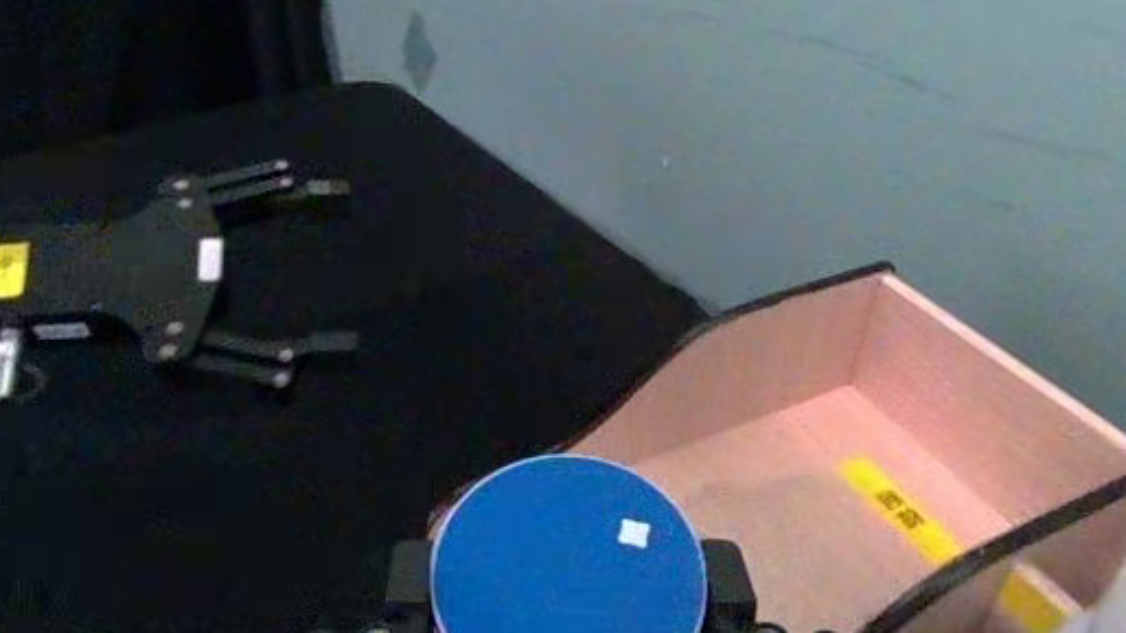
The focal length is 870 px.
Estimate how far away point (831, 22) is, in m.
0.39
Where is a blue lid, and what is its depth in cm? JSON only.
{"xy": [568, 579], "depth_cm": 14.5}
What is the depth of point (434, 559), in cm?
14.8
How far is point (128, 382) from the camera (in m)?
0.48
